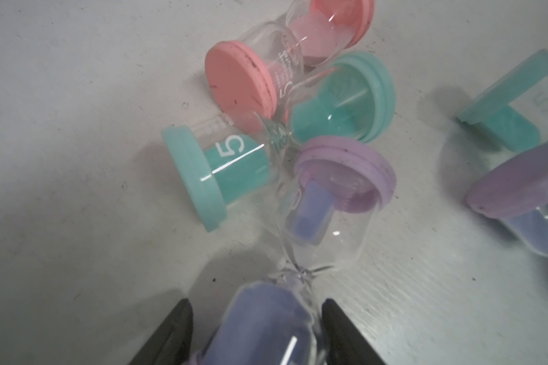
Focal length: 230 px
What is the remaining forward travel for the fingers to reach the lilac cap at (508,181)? approximately 1.5 in
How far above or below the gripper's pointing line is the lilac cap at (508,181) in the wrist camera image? up: 1.3 in
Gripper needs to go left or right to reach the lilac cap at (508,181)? right
